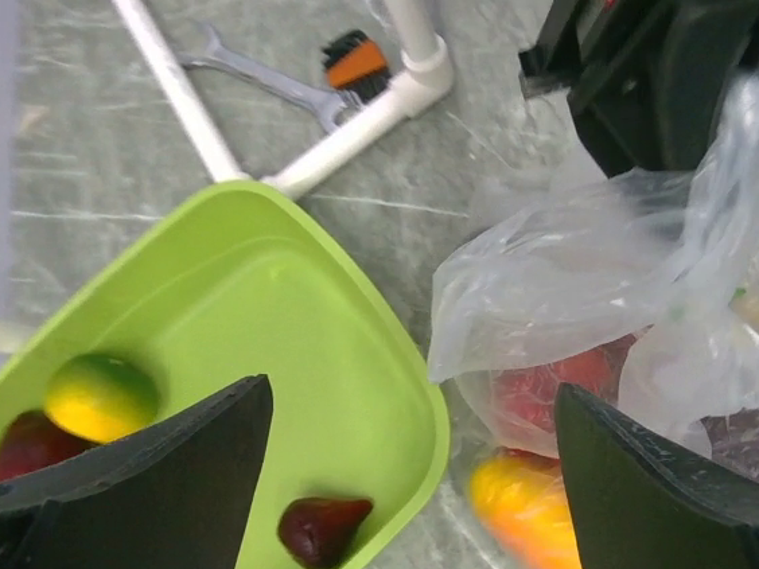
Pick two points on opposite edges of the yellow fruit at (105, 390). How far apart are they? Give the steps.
Real size ≈ 6.1 cm
Edges: (89, 438), (116, 359)
Size in pixels = √((116 - 89)² + (438 - 359)²) = 83 px
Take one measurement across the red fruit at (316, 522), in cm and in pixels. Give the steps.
Real size ≈ 4.8 cm
Edges: (288, 506), (350, 542)
Size in pixels = √((350 - 288)² + (542 - 506)²) = 72 px
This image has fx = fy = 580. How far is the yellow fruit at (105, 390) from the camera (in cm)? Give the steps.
Depth = focal length · real size / size in pixels = 580 · 6.1 / 83 = 42.6 cm
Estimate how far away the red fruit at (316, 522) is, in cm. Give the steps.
Depth = focal length · real size / size in pixels = 580 · 4.8 / 72 = 38.7 cm
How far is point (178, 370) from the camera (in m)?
0.482
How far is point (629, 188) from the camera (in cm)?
19.9
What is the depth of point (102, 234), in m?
0.532
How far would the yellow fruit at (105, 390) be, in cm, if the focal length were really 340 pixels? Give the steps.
Depth = focal length · real size / size in pixels = 340 · 6.1 / 83 = 25.0 cm
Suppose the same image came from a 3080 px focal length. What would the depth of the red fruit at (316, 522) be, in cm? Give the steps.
Depth = focal length · real size / size in pixels = 3080 · 4.8 / 72 = 205.3 cm
